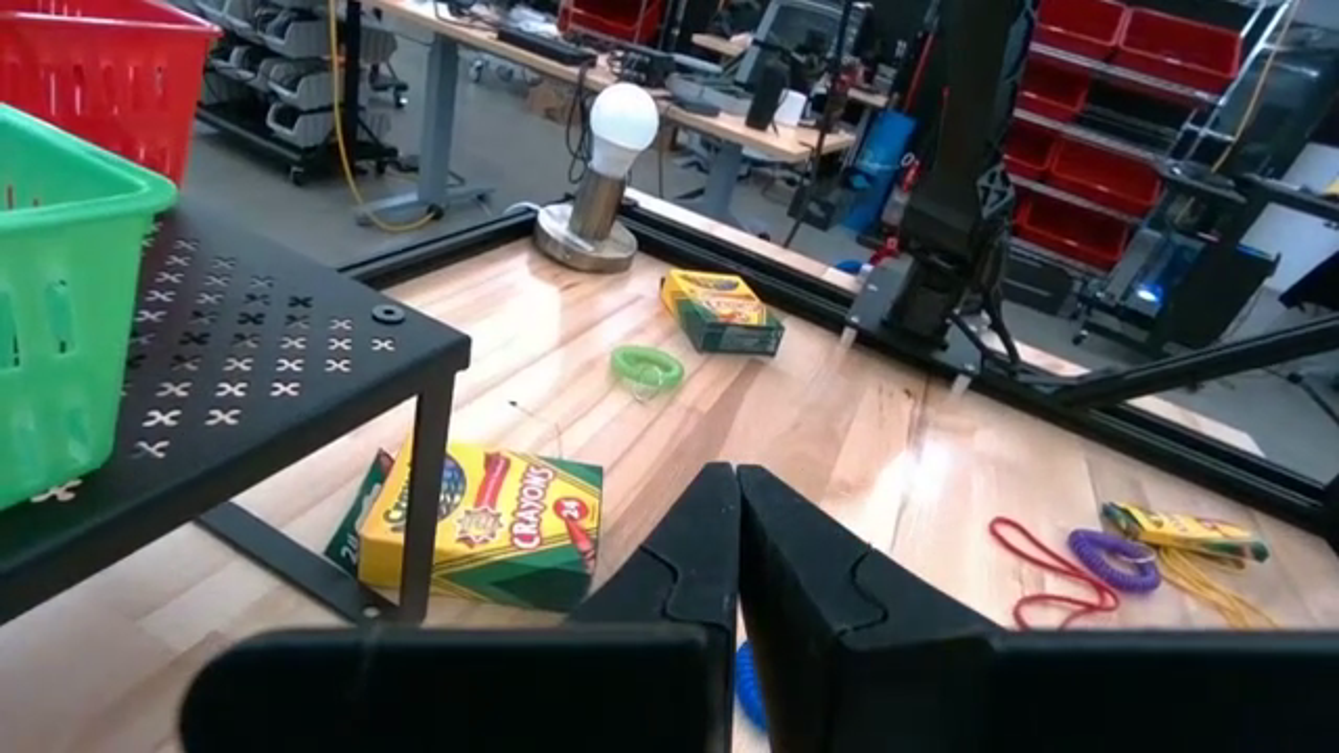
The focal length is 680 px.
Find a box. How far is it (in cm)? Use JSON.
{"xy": [727, 323], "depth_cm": 53.3}
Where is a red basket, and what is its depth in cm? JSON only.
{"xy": [99, 55], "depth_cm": 18.3}
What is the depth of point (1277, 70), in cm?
325.5
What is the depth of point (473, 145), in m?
3.496
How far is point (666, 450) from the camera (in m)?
0.415
